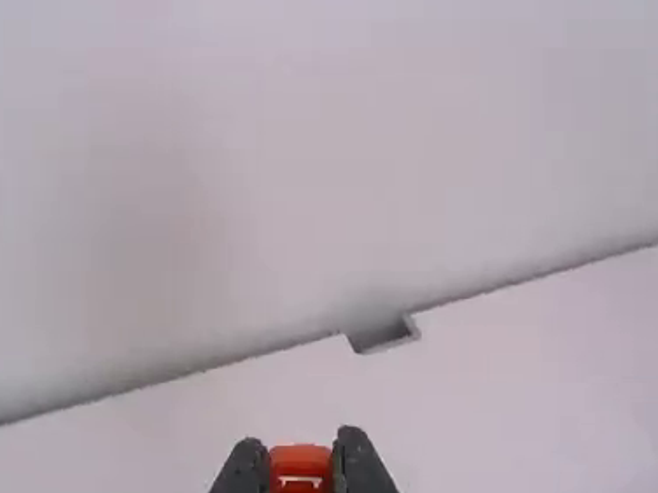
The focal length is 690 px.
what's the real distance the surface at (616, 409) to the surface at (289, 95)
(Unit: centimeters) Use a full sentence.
The Euclidean distance from the surface at (616, 409) to the surface at (289, 95) measures 37.9 cm.
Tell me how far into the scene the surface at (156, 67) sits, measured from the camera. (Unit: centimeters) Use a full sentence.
The range from the camera to the surface at (156, 67) is 45.3 cm.
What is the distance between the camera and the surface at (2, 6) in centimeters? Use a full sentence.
By my estimate, the surface at (2, 6) is 39.5 cm from the camera.
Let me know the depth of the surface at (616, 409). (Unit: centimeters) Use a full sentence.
Measured from the camera, the surface at (616, 409) is 58.9 cm away.
